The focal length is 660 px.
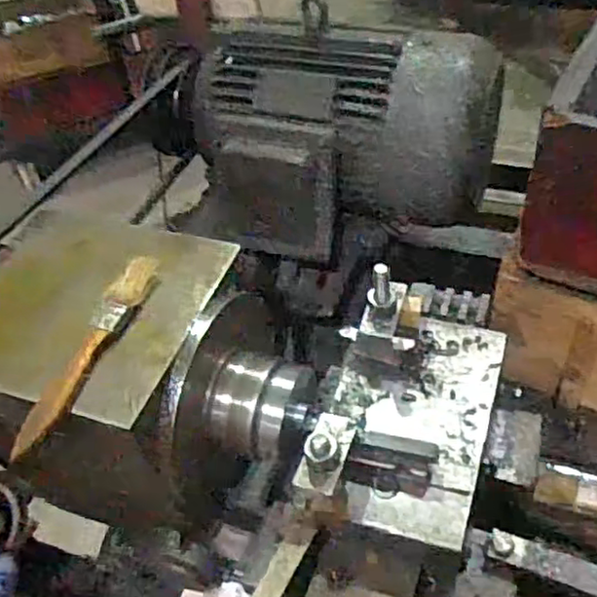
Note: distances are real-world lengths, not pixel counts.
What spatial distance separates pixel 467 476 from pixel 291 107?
39.5 cm

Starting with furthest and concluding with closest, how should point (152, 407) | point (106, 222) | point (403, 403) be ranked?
point (106, 222) → point (403, 403) → point (152, 407)

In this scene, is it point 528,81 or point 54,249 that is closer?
point 54,249

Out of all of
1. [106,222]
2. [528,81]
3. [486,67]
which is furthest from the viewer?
[528,81]

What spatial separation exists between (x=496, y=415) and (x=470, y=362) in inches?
2.28

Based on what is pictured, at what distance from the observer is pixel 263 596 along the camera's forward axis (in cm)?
42.3

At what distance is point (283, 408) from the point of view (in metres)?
0.433

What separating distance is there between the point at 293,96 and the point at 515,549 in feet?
1.473

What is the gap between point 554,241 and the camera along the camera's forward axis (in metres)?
0.544

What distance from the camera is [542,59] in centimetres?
115.1

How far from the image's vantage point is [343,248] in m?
0.719

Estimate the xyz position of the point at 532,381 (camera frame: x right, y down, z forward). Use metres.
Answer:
(0.241, 0.086, 0.670)

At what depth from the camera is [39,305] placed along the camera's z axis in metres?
0.602

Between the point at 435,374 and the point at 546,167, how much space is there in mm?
183

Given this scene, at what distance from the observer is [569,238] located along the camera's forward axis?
1.770 feet

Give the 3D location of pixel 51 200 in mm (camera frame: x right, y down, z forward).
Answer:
(-229, -91, 629)

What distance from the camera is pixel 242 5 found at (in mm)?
888

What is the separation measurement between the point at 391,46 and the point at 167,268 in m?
0.348

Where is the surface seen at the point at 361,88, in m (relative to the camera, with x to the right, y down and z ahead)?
(0.061, -0.200, 0.633)

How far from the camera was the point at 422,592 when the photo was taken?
0.425m

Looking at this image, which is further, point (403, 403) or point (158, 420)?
point (403, 403)

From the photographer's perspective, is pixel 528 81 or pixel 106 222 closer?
pixel 106 222

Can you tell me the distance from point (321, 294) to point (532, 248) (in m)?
0.231
